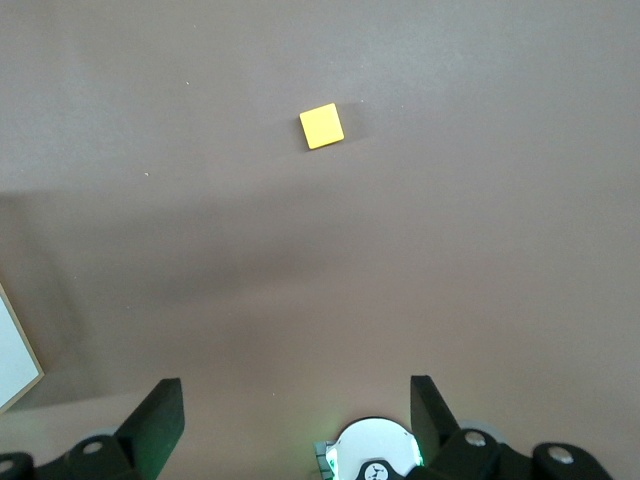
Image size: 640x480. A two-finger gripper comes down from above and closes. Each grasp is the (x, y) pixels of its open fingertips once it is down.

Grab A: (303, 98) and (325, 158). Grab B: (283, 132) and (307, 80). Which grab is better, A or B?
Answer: A

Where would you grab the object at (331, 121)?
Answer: [[299, 134], [346, 119]]

